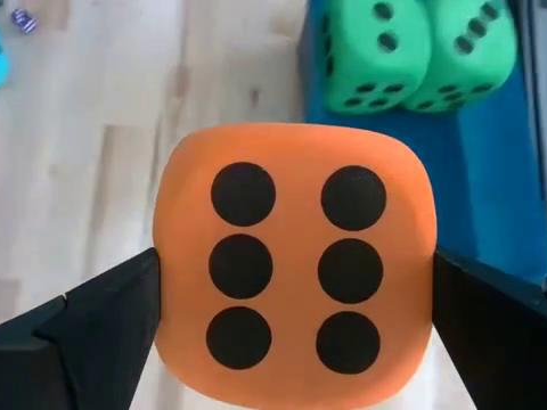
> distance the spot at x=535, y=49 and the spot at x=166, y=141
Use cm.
I'd say 39.9 centimetres.
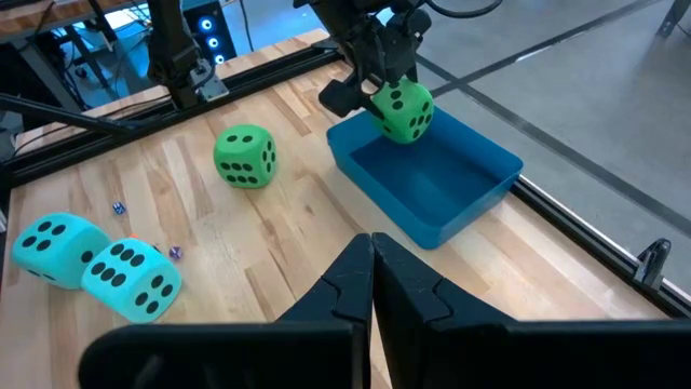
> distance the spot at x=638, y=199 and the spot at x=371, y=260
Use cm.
I'd say 193.7 centimetres.
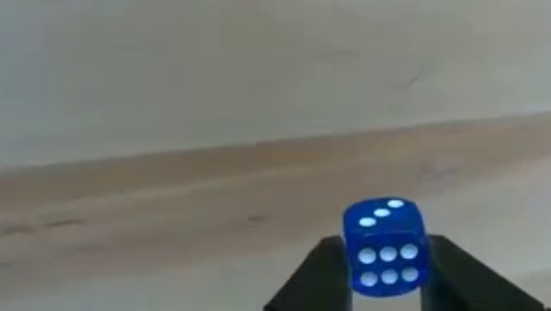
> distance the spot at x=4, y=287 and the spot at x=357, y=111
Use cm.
I'd say 9.1 centimetres.
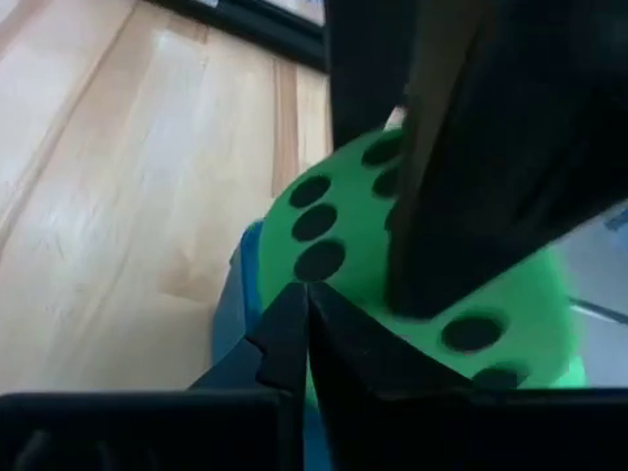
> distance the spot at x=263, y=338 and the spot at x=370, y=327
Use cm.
I'd say 2.0 centimetres.
